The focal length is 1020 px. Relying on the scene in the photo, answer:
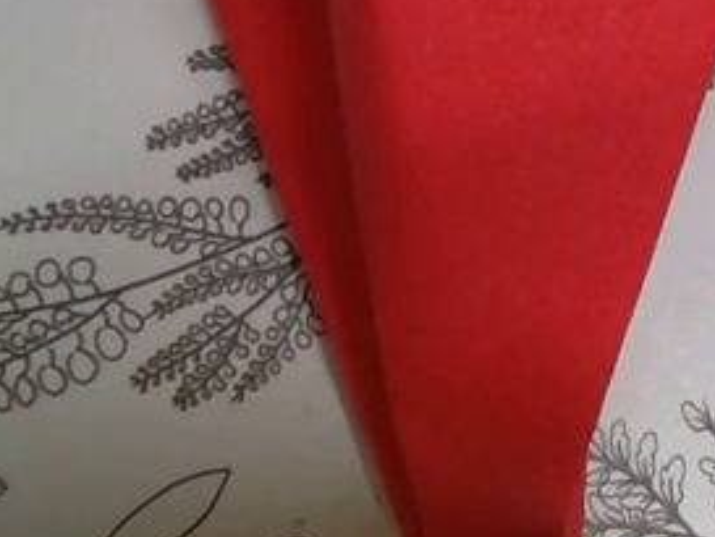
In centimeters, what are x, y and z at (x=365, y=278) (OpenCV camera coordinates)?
(0.1, 0.1, 8.6)

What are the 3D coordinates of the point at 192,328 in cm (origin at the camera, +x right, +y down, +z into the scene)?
(-1.3, 0.5, 8.5)

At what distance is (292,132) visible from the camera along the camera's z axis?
0.277ft

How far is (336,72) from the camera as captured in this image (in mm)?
83

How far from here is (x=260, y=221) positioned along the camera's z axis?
0.087 meters

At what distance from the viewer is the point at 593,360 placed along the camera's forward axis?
0.295ft

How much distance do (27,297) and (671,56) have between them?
0.056 metres

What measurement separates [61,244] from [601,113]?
0.044 metres

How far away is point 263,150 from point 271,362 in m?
0.017

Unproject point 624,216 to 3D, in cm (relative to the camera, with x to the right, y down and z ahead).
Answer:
(2.4, -0.5, 8.8)

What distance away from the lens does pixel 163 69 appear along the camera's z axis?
85mm

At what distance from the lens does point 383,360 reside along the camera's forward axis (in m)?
0.087

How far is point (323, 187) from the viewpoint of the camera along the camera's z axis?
0.085 metres

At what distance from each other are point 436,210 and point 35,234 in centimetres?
3.0

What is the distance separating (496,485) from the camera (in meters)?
0.088

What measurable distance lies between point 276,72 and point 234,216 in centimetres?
1.2

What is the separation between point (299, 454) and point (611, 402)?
0.030 meters

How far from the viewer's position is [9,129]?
0.081 metres
